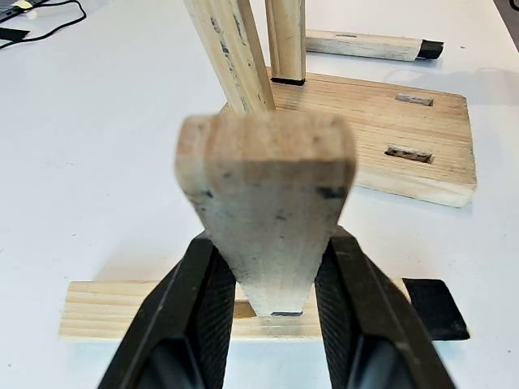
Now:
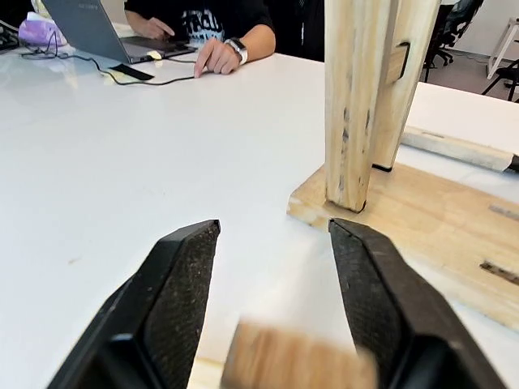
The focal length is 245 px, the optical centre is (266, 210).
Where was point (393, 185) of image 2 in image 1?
[307, 97]
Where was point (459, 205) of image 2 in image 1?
[365, 101]
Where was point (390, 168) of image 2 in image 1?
[302, 81]
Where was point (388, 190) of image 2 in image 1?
[301, 104]
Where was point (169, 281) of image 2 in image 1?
on the gripper
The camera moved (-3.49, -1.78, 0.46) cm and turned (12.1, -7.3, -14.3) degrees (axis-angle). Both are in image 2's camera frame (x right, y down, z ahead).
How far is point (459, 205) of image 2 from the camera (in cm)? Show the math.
In image 1: (365, 101)
Lens distortion: small
Without the rotation = (365, 101) rotated by (-12.1, 7.3, 14.3) degrees = (414, 184)
Disparity in x = 414 - 459 = -45 px
Pixels from centre = 414 - 266 = 148 px
Depth = (focal length * move right - pixels from centre * move ahead) / disparity = (245 * (-3.49) - 148 * 0.46) / (-45) = (-855.05 - 68.08) / (-45) = -923.13 / (-45) = 20.5 cm
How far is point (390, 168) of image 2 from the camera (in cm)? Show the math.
In image 1: (302, 81)
Lens distortion: small
Without the rotation = (302, 81) rotated by (-12.1, 7.3, 14.3) degrees = (354, 153)
Disparity in x = 354 - 390 = -36 px
Pixels from centre = 354 - 266 = 88 px
Depth = (focal length * move right - pixels from centre * move ahead) / disparity = (245 * (-3.49) - 88 * 0.46) / (-36) = (-855.05 - 40.48) / (-36) = -895.53 / (-36) = 24.9 cm
